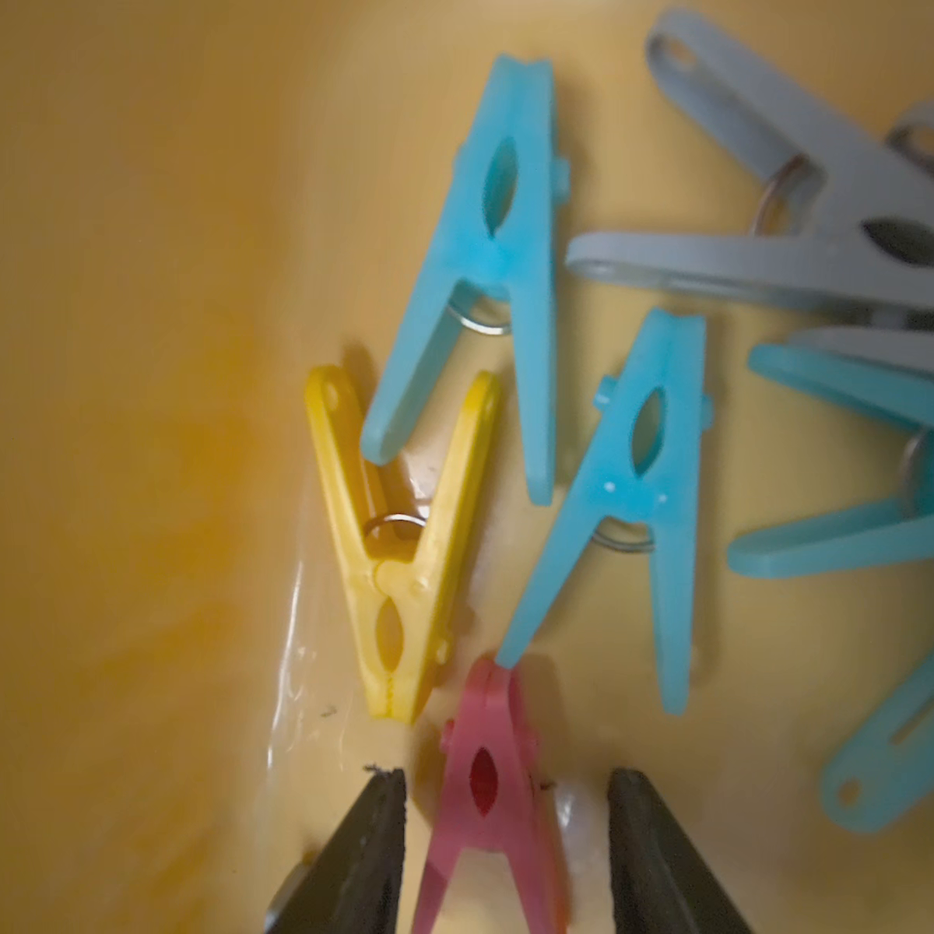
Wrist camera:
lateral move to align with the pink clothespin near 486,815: Left 0.004m
